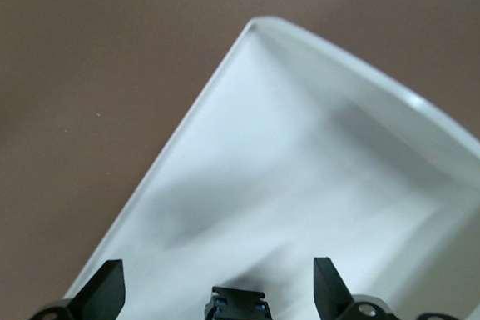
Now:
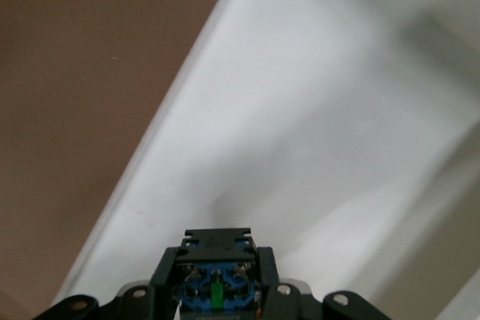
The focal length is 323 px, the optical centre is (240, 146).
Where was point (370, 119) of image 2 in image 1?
[327, 212]
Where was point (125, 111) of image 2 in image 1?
[102, 164]
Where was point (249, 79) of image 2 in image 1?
[214, 171]
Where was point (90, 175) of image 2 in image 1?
[62, 224]
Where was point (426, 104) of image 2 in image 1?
[378, 201]
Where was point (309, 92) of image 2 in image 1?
[271, 185]
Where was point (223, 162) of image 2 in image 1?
[186, 245]
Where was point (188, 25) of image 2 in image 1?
[170, 88]
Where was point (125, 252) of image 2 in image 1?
out of view
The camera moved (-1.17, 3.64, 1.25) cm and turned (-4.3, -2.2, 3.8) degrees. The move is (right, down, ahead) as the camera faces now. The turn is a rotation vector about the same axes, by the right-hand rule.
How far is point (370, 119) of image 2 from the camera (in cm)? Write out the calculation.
Match in image 1: (327, 212)
Lens distortion: small
Corrected for the turn = (327, 212) rotated by (4.3, 2.2, -3.8) degrees = (343, 181)
Parallax in y = 181 - 119 = 62 px
Pixels from centre = 181 - 146 = 35 px
Depth = (focal length · move down - pixels from centre · move ahead) / parallax = (323 · 3.64 - 35 · 1.25) / 62 = (1175.72 - 43.75) / 62 = 1131.97 / 62 = 18.3 cm
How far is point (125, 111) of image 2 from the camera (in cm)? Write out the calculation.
Match in image 1: (102, 164)
Lens distortion: small
Corrected for the turn = (102, 164) rotated by (4.3, 2.2, -3.8) degrees = (117, 148)
Parallax in y = 148 - 111 = 37 px
Pixels from centre = 148 - 146 = 2 px
Depth = (focal length · move down - pixels from centre · move ahead) / parallax = (323 · 3.64 - 2 · 1.25) / 37 = (1175.72 - 2.5) / 37 = 1173.22 / 37 = 31.7 cm
